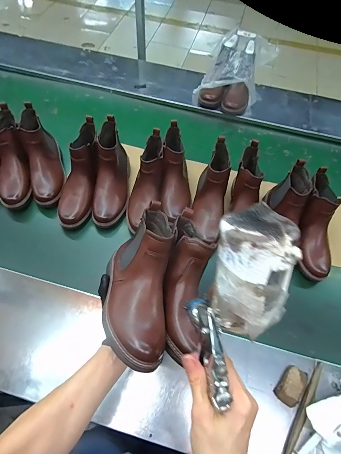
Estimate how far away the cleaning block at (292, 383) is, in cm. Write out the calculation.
Edges: (301, 370), (282, 402)
True size ≈ 7.7 cm
Size in the image = √((301 − 282)² + (402 − 370)²) = 37 px
Focal length ≈ 280 px
Distance from the camera = focal length × true size / size in the image = 280 × 7.7 / 37 = 58.3 cm
